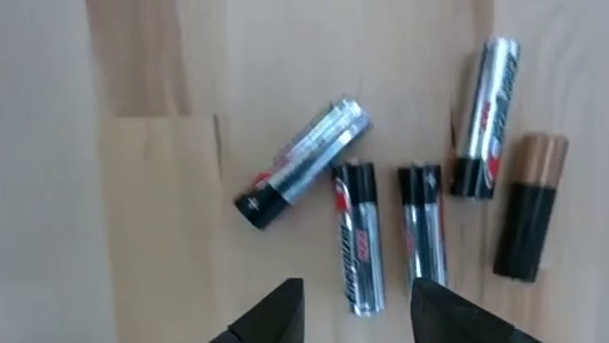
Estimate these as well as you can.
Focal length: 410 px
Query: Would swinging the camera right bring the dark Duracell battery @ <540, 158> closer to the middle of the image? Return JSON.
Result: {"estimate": "yes"}
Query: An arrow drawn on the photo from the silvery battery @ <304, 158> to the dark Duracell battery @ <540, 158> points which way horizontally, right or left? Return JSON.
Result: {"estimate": "right"}
